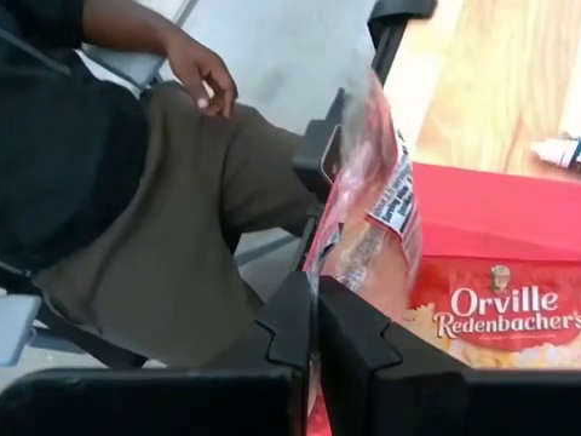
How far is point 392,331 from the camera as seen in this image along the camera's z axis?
0.071 meters

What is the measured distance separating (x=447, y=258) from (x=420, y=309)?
0.133 feet

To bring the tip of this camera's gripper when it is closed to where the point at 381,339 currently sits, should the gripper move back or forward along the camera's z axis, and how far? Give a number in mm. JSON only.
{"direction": "back", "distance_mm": 42}

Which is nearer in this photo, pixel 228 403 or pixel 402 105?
pixel 228 403

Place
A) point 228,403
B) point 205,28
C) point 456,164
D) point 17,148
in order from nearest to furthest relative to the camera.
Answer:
1. point 228,403
2. point 456,164
3. point 17,148
4. point 205,28

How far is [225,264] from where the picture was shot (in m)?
0.653

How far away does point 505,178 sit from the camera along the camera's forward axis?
0.221 meters

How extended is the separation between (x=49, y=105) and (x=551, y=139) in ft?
2.046

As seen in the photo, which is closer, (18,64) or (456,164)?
(456,164)

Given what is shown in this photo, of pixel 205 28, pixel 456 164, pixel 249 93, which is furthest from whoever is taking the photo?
pixel 205 28

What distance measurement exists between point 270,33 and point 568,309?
1798 millimetres

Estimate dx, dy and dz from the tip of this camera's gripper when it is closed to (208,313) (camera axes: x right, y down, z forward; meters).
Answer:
(-0.135, 0.132, 0.506)

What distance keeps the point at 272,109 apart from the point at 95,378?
5.190ft

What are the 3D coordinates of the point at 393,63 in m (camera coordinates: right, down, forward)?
(0.095, -0.143, 0.368)

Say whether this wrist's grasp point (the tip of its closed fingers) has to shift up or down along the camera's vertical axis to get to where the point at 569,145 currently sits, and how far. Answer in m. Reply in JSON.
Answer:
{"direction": "up", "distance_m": 0.066}

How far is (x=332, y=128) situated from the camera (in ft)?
0.972

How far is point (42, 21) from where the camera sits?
2.024 ft

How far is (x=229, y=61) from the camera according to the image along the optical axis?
5.858ft

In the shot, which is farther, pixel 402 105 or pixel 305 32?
pixel 305 32

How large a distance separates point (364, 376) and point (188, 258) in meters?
0.580

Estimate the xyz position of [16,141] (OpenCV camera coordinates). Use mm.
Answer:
(-393, -110, 535)

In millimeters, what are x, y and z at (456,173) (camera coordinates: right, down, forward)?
(97, -26, 234)

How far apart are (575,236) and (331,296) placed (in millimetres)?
213

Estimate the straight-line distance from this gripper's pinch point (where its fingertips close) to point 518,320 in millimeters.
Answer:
172

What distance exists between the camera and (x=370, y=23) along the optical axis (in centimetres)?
40.2

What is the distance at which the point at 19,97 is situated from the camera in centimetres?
54.4

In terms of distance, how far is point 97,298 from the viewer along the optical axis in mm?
591
